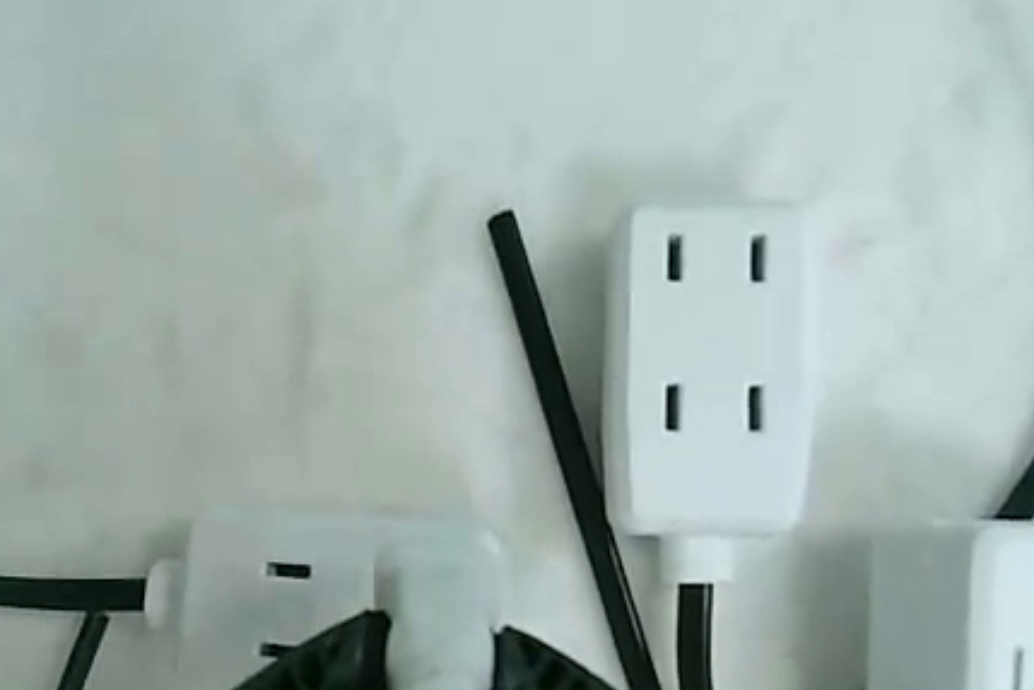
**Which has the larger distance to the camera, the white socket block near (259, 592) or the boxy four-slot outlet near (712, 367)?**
white socket block

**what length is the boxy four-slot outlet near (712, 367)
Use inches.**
1.9

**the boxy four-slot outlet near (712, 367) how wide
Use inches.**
1.2

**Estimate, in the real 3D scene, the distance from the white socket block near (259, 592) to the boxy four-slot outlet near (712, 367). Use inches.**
3.3

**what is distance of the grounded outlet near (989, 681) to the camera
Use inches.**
5.8

